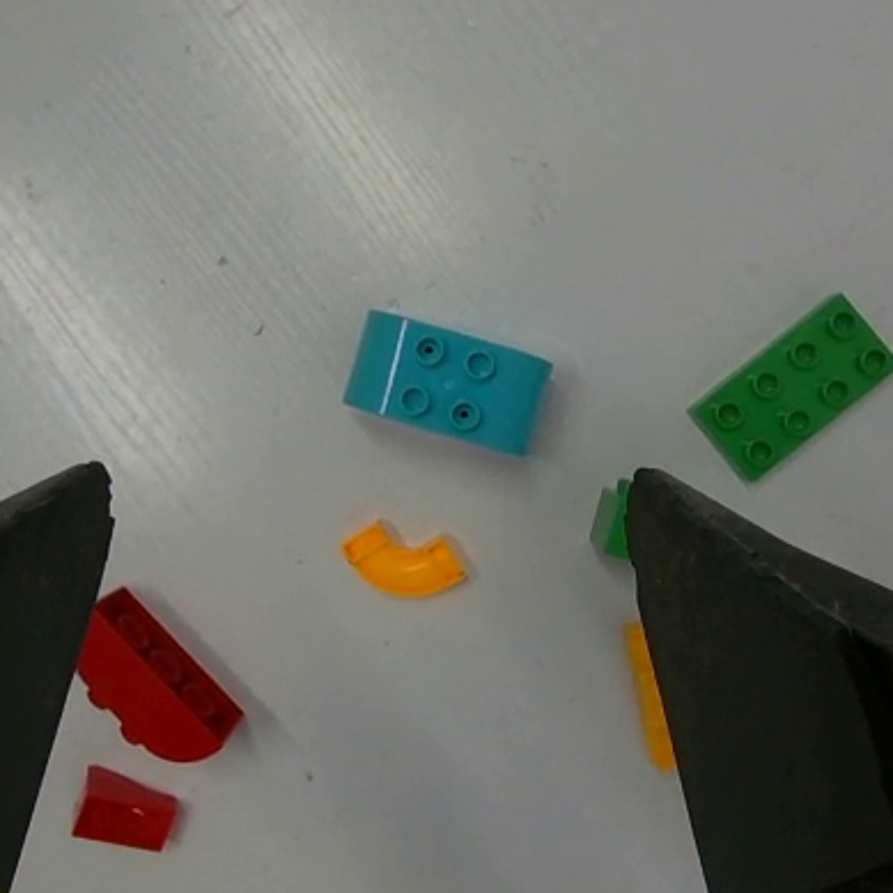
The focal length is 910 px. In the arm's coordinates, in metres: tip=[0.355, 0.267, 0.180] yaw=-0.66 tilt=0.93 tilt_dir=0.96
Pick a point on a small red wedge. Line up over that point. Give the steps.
Small red wedge: at (125, 811)
Where the gripper would land: (420, 453)
Error right in the picture ≈ -0.100 m
Error up in the picture ≈ -0.122 m
Picture right, in the arm's axes = (cos(yaw), sin(yaw)) = (cos(-0.66), sin(-0.66)) = (0.790, -0.613)
Picture up, in the arm's axes = (-sin(yaw), cos(yaw)) = (0.613, 0.790)
Move = error right × picture right + error up × picture up = -0.100 × (0.790, -0.613) + (-0.122) × (0.613, 0.790) = (-0.154, -0.035) m
New position = tip + move = (0.355, 0.267) + (-0.154, -0.035) = (0.201, 0.232) m
Length of the move = √((-0.154)² + (-0.035)²) = 0.158 m
Lined up to begin with (within 0.02 m)? 0.158 ≥ 0.02, so no
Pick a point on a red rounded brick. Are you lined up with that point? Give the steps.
Red rounded brick: at (159, 676)
Where the gripper would land: (420, 453)
Error right in the picture ≈ -0.084 m
Error up in the picture ≈ -0.073 m
Picture right, in the arm's axes = (cos(yaw), sin(yaw)) = (cos(-0.66), sin(-0.66)) = (0.790, -0.613)
Picture up, in the arm's axes = (-sin(yaw), cos(yaw)) = (0.613, 0.790)
Move = error right × picture right + error up × picture up = -0.084 × (0.790, -0.613) + (-0.073) × (0.613, 0.790) = (-0.111, -0.006) m
New position = tip + move = (0.355, 0.267) + (-0.111, -0.006) = (0.244, 0.261) m
Length of the move = √((-0.111)² + (-0.006)²) = 0.111 m
Lined up (within 0.02 m)? 0.111 ≥ 0.02, so no
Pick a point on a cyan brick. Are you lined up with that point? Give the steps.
Cyan brick: at (448, 382)
Where the gripper would land: (420, 453)
Error right in the picture ≈ 0.011 m
Error up in the picture ≈ 0.023 m
Picture right, in the arm's axes = (cos(yaw), sin(yaw)) = (cos(-0.66), sin(-0.66)) = (0.790, -0.613)
Picture up, in the arm's axes = (-sin(yaw), cos(yaw)) = (0.613, 0.790)
Move = error right × picture right + error up × picture up = 0.011 × (0.790, -0.613) + 0.023 × (0.613, 0.790) = (0.023, 0.011) m
New position = tip + move = (0.355, 0.267) + (0.023, 0.011) = (0.378, 0.278) m
Length of the move = √(0.023² + 0.011²) = 0.025 m
Lined up (within 0.02 m)? 0.025 ≥ 0.02, so no
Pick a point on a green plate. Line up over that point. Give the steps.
Green plate: at (795, 386)
Where the gripper would land: (420, 453)
Error right in the picture ≈ 0.125 m
Error up in the picture ≈ 0.023 m
Picture right, in the arm's axes = (cos(yaw), sin(yaw)) = (cos(-0.66), sin(-0.66)) = (0.790, -0.613)
Picture up, in the arm's axes = (-sin(yaw), cos(yaw)) = (0.613, 0.790)
Move = error right × picture right + error up × picture up = 0.125 × (0.790, -0.613) + 0.023 × (0.613, 0.790) = (0.113, -0.058) m
New position = tip + move = (0.355, 0.267) + (0.113, -0.058) = (0.468, 0.209) m
Length of the move = √(0.113² + (-0.058)²) = 0.127 m
Lined up to begin with (within 0.02 m)? 0.127 ≥ 0.02, so no
